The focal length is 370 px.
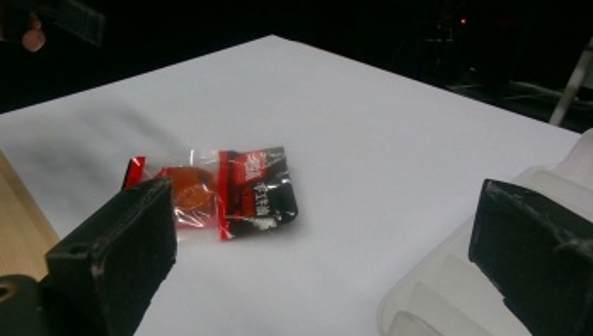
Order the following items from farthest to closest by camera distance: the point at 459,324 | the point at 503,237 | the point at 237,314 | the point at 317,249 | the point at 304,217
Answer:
the point at 304,217
the point at 317,249
the point at 237,314
the point at 459,324
the point at 503,237

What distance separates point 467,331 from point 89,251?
0.188m

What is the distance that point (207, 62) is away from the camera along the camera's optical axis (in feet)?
2.064

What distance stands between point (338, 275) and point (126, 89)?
1.423 ft

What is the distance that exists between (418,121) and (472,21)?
1750 millimetres

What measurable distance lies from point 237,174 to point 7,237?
0.703ft

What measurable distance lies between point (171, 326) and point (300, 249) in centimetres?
11.1

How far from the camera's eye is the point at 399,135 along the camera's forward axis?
0.440m

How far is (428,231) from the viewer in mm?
314

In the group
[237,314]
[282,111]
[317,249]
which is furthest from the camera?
[282,111]

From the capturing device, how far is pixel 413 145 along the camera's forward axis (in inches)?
16.61

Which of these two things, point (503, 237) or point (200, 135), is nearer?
point (503, 237)

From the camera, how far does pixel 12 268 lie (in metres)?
0.295

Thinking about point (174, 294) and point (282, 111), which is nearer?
point (174, 294)

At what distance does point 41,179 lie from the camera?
366 millimetres

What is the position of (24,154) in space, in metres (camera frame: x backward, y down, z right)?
(-0.402, -0.015, -0.303)

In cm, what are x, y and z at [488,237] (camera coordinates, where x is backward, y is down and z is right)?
(-8.7, 1.6, 4.5)

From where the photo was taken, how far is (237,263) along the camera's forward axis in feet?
0.932

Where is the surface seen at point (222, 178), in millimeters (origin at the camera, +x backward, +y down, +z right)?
(-344, 10, -69)

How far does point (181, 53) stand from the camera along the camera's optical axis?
1.279 meters

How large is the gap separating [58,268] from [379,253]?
10.30 inches

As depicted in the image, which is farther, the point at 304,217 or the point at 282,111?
the point at 282,111

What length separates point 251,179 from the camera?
0.343m
